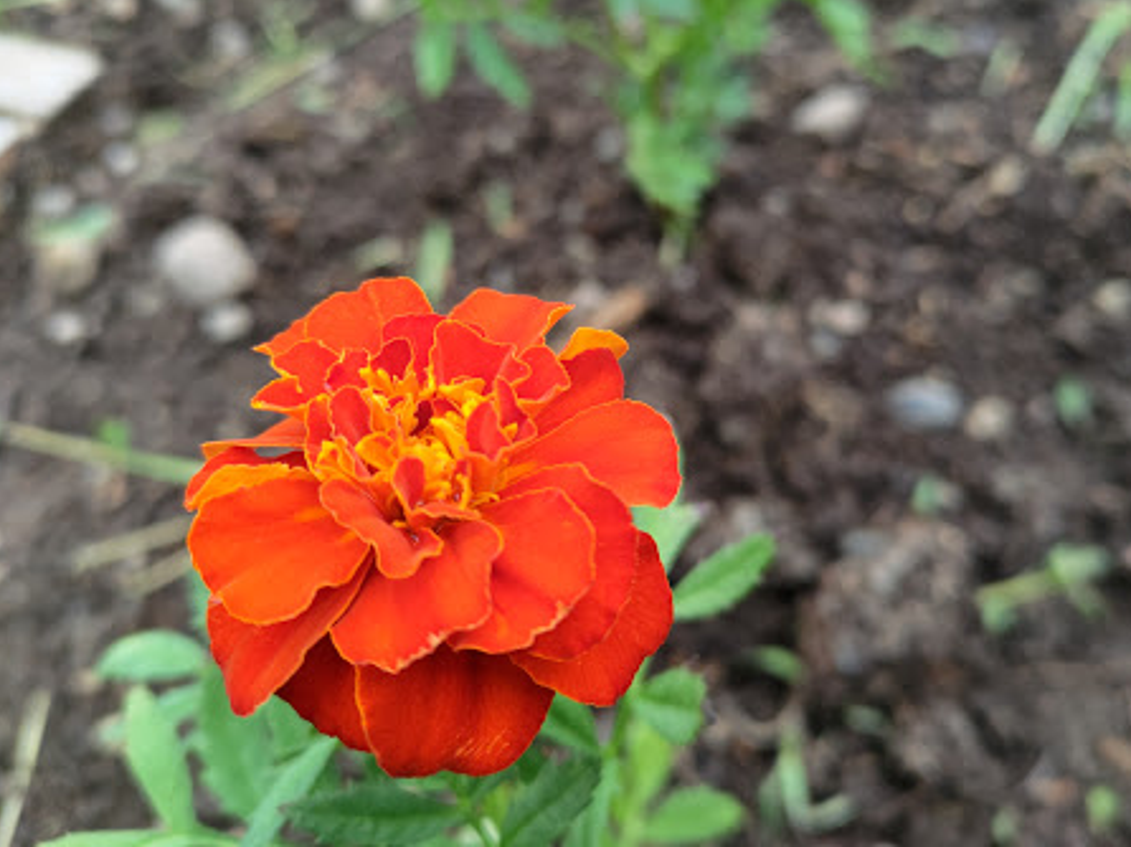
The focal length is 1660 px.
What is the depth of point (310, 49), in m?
0.407
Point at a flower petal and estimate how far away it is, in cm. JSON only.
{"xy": [450, 713], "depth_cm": 18.0}
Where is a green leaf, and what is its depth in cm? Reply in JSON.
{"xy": [232, 749], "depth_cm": 21.2}
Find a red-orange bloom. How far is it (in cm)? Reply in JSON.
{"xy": [434, 528], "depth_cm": 18.4}
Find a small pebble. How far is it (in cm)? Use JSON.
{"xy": [204, 262], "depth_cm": 35.3}
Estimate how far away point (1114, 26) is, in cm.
37.7
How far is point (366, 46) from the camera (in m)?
0.407
